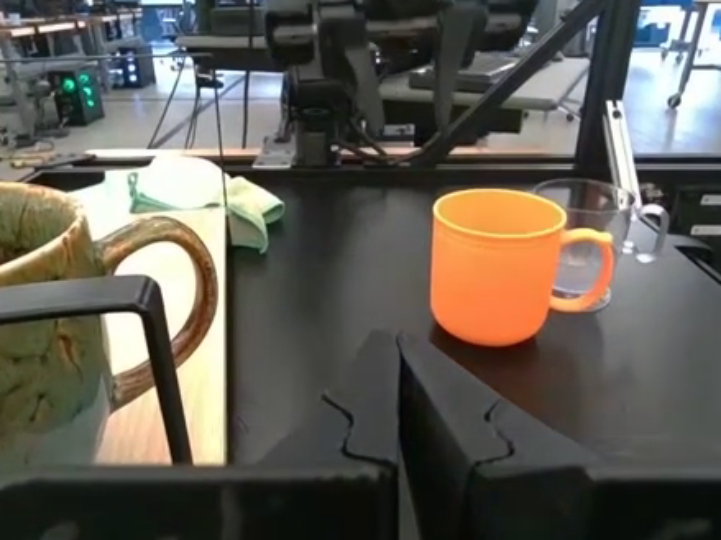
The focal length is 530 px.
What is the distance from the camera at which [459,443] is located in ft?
0.223

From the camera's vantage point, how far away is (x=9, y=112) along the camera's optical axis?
12.164 feet

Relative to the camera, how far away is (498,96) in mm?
669

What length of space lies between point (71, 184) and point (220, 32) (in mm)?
560

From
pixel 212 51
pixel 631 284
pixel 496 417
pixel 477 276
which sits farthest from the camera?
pixel 212 51

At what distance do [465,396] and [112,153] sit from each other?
0.824 meters

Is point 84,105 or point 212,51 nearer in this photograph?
point 212,51

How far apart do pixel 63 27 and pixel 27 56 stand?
1.067ft

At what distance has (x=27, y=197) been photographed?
0.645 feet

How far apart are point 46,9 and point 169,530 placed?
15.467ft

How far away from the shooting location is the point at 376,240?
528 millimetres

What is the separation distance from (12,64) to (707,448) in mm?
4459

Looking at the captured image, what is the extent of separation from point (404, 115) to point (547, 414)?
0.729 meters

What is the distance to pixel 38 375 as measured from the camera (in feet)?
0.506

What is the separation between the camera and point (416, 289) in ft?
1.463

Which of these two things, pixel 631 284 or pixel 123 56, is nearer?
pixel 631 284

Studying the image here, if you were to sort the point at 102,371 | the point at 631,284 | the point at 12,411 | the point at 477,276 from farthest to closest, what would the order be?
1. the point at 631,284
2. the point at 477,276
3. the point at 102,371
4. the point at 12,411

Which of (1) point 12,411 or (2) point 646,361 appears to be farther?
(2) point 646,361

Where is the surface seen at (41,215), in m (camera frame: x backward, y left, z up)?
(-0.195, 0.120, 0.020)

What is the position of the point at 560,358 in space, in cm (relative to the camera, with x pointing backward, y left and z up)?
(-36.9, -13.8, -6.1)

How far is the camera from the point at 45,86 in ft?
12.626

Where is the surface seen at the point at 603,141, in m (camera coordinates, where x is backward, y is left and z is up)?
(-0.670, -0.304, 0.161)

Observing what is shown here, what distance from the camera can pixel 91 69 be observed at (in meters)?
4.091
